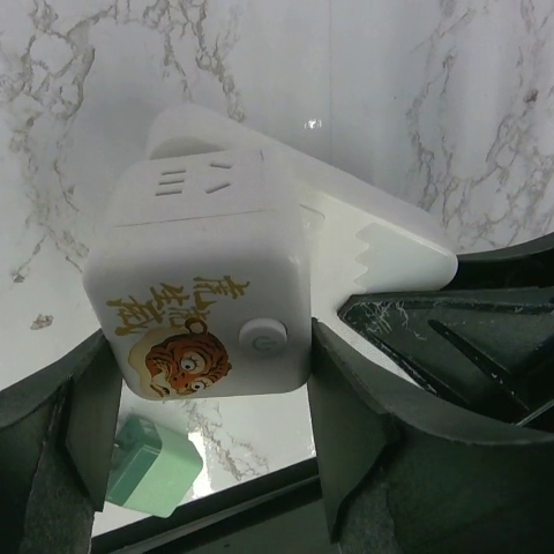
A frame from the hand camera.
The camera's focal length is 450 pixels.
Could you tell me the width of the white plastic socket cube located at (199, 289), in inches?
approximately 2.1 inches
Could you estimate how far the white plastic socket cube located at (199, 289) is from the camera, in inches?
approximately 4.2 inches
